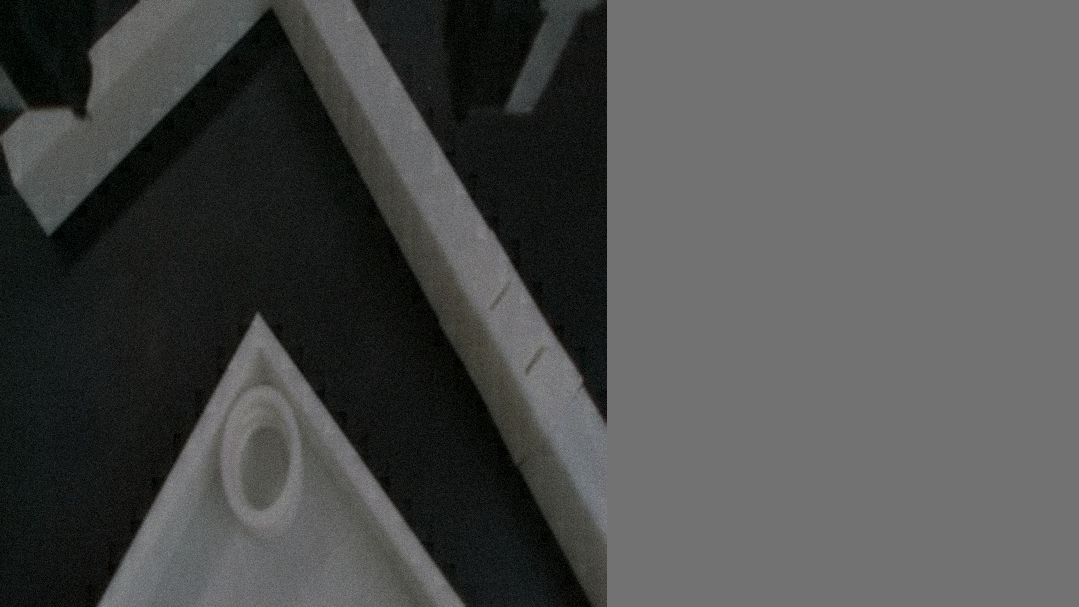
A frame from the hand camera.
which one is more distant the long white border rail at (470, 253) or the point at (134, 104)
point at (134, 104)
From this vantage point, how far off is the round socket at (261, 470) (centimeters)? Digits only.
19.6
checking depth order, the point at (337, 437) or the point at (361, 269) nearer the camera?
point at (337, 437)
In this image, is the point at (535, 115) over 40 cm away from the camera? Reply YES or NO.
NO
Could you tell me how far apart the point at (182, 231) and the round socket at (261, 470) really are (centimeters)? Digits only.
8.8
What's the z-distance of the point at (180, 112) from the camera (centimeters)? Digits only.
25.3
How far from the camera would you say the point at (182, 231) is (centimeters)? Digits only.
23.4
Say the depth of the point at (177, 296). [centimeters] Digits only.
22.5
